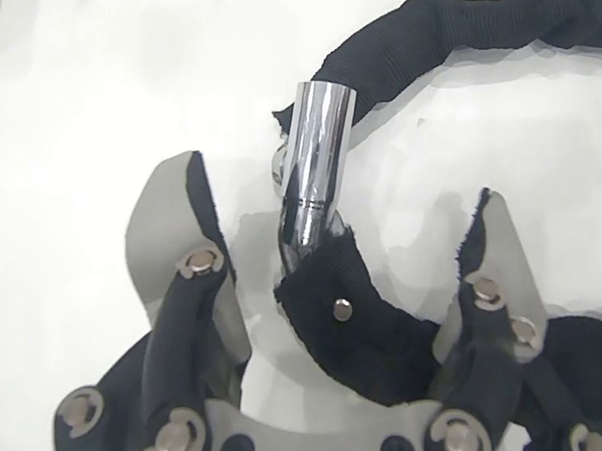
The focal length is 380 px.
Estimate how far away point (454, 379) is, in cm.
7.2
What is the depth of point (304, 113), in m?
0.112
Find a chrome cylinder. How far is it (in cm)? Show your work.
Location: (315, 163)
Edge pixels: (295, 269), (327, 82)
Size in the image = √((327 − 295)² + (269 − 82)²) = 190 px
True size ≈ 5.5 cm
Depth = focal length × true size ÷ size in the image = 380 × 5.5 ÷ 190 = 11.0 cm
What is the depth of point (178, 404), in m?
0.063
